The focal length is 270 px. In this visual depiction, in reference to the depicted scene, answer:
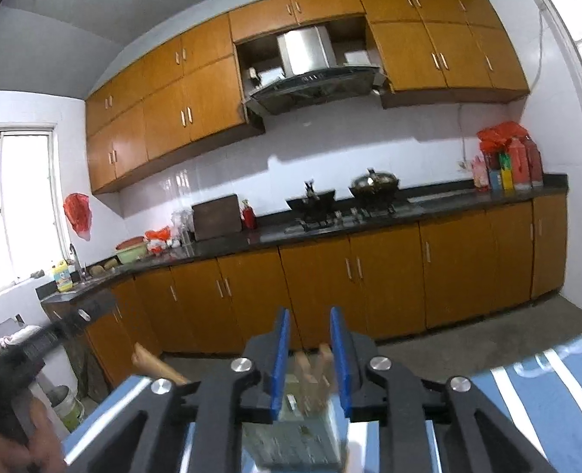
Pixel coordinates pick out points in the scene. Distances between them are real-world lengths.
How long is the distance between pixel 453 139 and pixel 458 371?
1.572m

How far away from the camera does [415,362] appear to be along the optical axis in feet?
3.890

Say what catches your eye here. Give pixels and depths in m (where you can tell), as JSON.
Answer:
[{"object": "wooden handle", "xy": [156, 367], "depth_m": 0.212}, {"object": "utensil holder", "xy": [294, 443], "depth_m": 0.243}, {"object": "striped cloth", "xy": [547, 400]}]

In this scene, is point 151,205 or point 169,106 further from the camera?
point 151,205

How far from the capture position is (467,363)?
40.15 inches

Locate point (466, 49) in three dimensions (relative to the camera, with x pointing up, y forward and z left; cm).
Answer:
(127.2, 112.2, -111.6)

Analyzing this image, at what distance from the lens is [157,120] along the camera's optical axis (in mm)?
1622

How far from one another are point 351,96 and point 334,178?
628 millimetres

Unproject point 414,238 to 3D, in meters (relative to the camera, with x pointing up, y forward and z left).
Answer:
(-0.003, 1.263, -0.636)

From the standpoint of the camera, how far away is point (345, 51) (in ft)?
5.347

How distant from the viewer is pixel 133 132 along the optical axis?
1681mm

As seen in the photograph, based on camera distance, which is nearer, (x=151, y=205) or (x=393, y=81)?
(x=393, y=81)

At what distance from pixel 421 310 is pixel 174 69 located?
230.7 cm

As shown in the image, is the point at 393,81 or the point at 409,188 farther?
the point at 409,188

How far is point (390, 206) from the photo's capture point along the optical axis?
59.76 inches

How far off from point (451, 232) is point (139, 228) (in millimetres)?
2522

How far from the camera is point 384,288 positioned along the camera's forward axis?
53.05 inches

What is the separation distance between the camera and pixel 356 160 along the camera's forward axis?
5.833 ft
